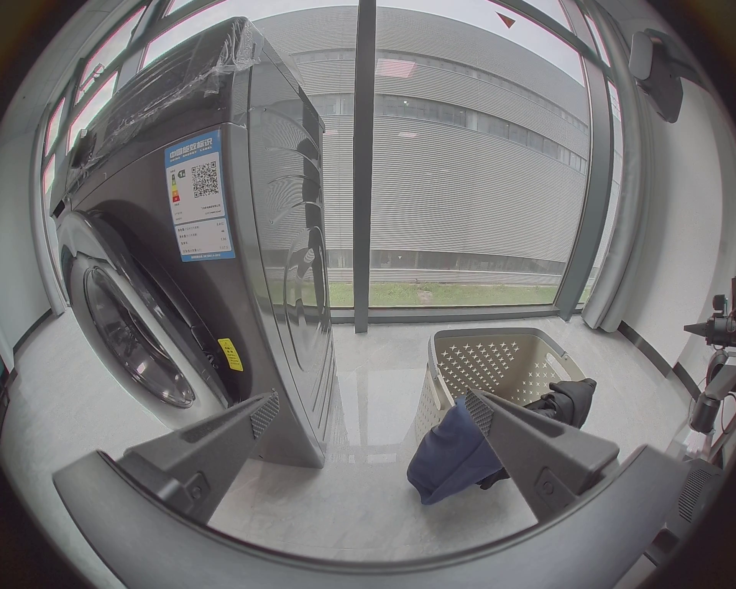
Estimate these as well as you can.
Question: Where in the image do you see the navy garment, and how far from the camera (in mm)?
Answer: (449, 457), 270 mm

Question: Range to the dark grey washing machine @ (230, 254)? A rough figure will do.
Answer: roughly 154 mm

Question: Where in the image do you see a beige laundry basket, and how far from the camera (in mm)?
Answer: (490, 361), 526 mm

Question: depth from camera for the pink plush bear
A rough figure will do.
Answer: This photo doesn't show any pink plush bear.

Question: Where along the depth axis is point (402, 316), counting from the camera? A rough figure will do.
Answer: roughly 1067 mm

